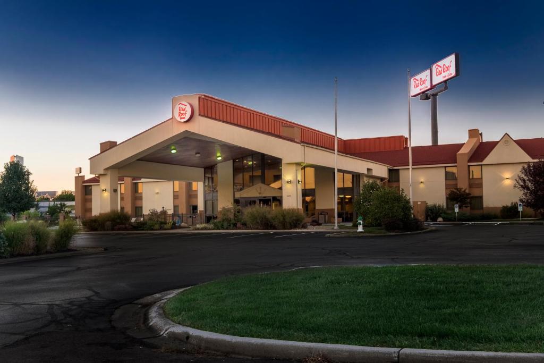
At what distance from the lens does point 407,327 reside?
5.77 meters

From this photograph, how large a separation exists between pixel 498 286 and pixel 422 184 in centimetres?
4448

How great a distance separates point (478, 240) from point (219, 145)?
77.0 feet

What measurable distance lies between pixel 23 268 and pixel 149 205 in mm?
50244

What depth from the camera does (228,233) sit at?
3259 cm

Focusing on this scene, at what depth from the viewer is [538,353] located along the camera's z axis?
15.6 ft

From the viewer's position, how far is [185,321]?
6.80m

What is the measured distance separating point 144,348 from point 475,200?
155ft

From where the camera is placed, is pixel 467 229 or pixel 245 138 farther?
pixel 245 138

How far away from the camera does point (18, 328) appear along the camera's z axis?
23.1 ft

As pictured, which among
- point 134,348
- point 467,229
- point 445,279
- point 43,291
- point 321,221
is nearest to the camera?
point 134,348

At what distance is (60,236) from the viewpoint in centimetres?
1988

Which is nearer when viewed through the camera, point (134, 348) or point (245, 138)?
point (134, 348)

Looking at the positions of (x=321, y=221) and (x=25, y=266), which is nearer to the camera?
(x=25, y=266)

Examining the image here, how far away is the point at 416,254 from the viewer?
51.0 ft

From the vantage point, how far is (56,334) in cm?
674

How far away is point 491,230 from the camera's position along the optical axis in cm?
2725

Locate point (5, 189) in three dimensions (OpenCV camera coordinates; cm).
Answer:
(-2685, 80, 4850)

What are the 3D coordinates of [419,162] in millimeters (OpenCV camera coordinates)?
(15552, -1955, 50688)

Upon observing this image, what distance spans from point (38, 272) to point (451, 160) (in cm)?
4390

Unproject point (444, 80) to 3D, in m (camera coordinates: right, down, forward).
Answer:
(15.90, -9.31, 44.47)

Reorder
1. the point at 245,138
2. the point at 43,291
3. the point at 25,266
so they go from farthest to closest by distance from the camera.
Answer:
1. the point at 245,138
2. the point at 25,266
3. the point at 43,291

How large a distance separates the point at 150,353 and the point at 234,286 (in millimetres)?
3416
